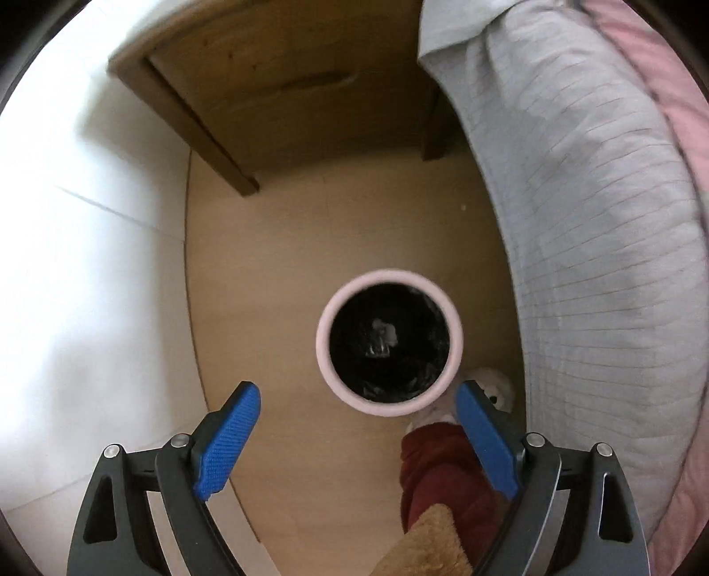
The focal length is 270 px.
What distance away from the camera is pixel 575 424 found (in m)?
0.20

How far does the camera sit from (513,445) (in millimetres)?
62

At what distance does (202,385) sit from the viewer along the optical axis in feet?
1.84

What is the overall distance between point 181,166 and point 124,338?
1.591 ft

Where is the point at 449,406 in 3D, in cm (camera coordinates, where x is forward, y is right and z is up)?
(45.5, 17.0, -18.0)

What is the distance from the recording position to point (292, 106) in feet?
1.07

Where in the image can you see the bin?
(390, 343)

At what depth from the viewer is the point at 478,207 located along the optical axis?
1.787 ft

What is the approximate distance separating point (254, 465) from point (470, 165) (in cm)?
89.0

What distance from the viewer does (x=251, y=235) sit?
566mm

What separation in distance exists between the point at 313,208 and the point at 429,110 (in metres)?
0.32

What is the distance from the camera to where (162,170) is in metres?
0.47

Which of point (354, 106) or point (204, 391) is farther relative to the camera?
point (204, 391)

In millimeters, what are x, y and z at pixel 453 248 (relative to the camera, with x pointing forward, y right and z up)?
(545, 208, 126)

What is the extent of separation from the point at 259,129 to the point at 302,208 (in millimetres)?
221

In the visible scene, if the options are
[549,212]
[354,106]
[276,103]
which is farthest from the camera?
[354,106]

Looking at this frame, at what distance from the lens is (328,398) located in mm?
545
